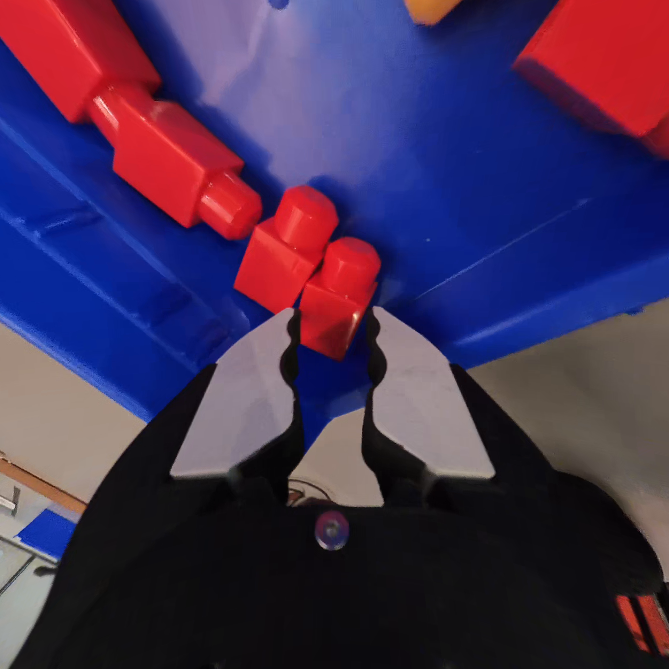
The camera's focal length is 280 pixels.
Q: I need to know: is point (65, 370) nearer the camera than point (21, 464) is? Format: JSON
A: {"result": true}
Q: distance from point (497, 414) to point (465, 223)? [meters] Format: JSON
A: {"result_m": 0.090}
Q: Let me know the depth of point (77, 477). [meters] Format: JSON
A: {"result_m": 0.827}
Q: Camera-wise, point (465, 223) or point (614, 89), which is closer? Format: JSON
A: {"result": "point (614, 89)"}
